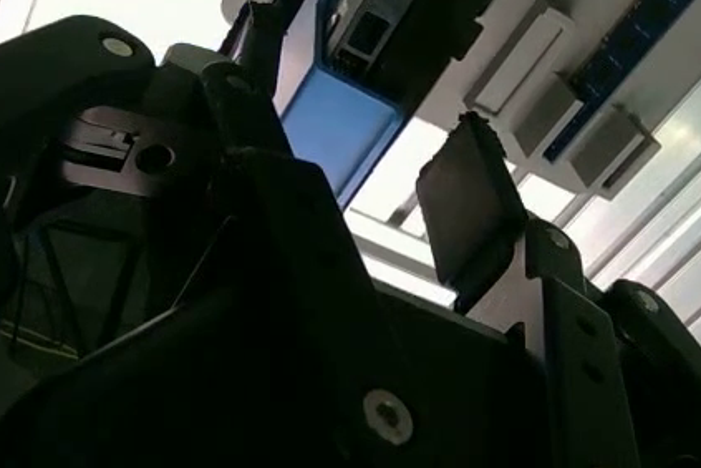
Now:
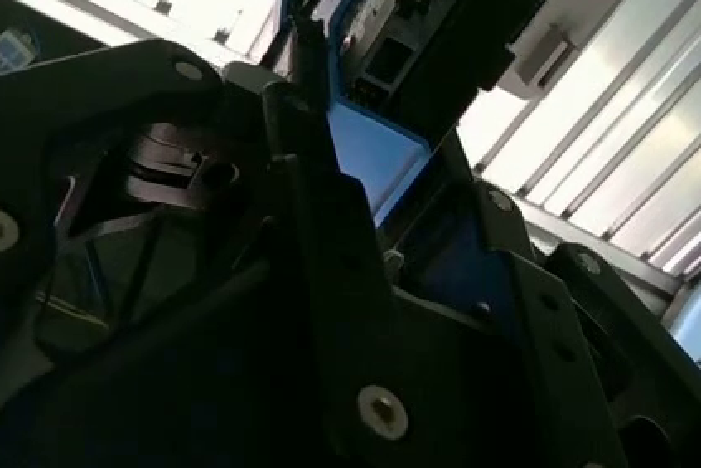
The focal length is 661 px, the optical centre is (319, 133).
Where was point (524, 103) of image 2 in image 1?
[576, 195]
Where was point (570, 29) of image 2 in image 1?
[641, 110]
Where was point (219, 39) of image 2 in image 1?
hidden
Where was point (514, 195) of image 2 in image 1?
hidden
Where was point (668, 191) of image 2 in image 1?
out of view
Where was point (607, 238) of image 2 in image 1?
hidden
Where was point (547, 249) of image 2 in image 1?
hidden
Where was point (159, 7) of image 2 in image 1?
hidden
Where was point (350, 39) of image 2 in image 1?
moved
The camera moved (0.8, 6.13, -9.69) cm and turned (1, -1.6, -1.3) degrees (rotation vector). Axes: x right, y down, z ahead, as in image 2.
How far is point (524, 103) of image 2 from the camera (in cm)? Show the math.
In image 1: (576, 195)
Lens distortion: small
Without the rotation = (576, 195) rotated by (-1, 1.6, 1.3) degrees = (596, 214)
Parallax in y = 214 - 103 = 111 px
Pixels from centre = 214 - 133 = 81 px
Depth = (focal length × move down - pixels from centre × move ahead) / parallax = (661 × 6.13 - 81 × (-9.69)) / 111 = (4051.93 - (-784.89)) / 111 = 4836.82 / 111 = 43.6 cm
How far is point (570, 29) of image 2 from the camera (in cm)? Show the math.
In image 1: (641, 110)
Lens distortion: small
Without the rotation = (641, 110) rotated by (-1, 1.6, 1.3) degrees = (664, 129)
Parallax in y = 129 - 29 = 100 px
Pixels from centre = 129 - 133 = -4 px
Depth = (focal length × move down - pixels from centre × move ahead) / parallax = (661 × 6.13 - (-4) × (-9.69)) / 100 = (4051.93 - 38.76) / 100 = 4013.17 / 100 = 40.1 cm
